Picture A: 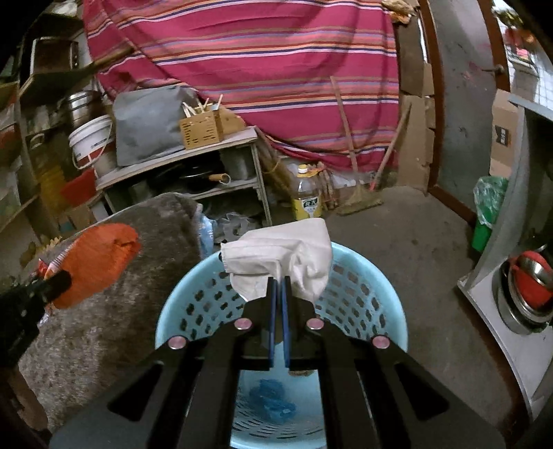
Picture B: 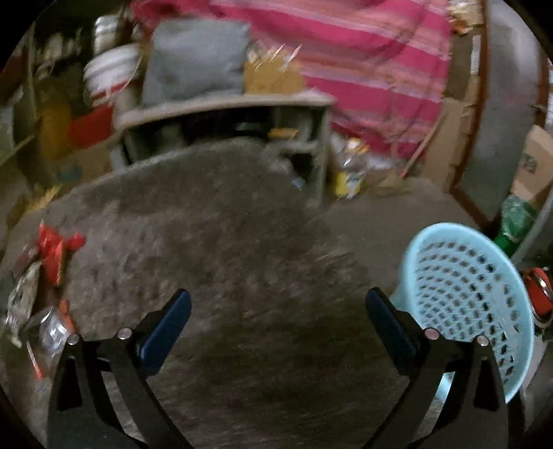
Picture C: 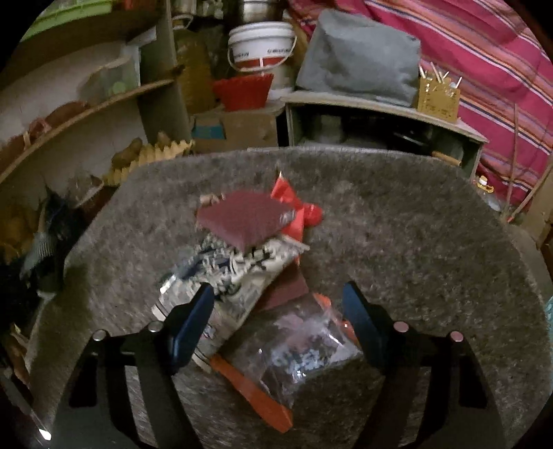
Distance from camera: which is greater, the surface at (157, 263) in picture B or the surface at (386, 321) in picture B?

the surface at (157, 263) in picture B

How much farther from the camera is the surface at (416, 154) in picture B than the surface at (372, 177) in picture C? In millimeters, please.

880 millimeters

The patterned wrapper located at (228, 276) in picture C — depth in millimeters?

129 millimeters

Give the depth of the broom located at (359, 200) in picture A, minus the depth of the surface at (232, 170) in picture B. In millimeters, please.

919 millimeters

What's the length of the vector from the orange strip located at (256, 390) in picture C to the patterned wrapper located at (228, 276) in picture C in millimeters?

78 millimeters

